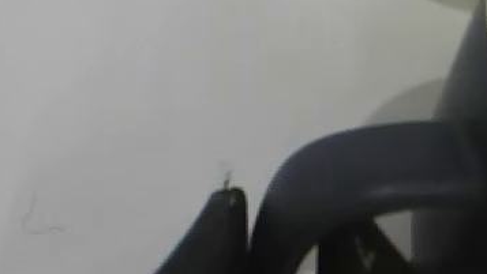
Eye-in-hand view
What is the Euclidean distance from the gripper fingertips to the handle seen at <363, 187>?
3.9 centimeters
